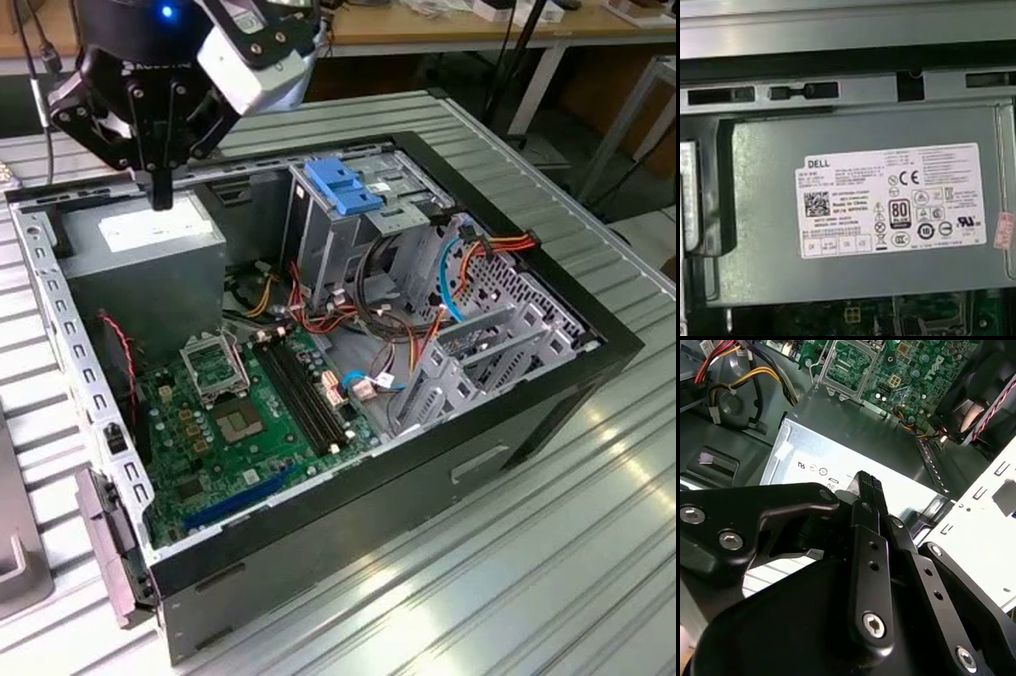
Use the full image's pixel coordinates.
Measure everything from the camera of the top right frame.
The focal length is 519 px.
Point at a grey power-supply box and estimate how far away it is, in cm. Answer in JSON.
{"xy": [874, 205], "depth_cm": 21.5}
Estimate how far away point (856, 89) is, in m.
0.208
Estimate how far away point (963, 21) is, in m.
0.382
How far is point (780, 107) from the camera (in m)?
0.207
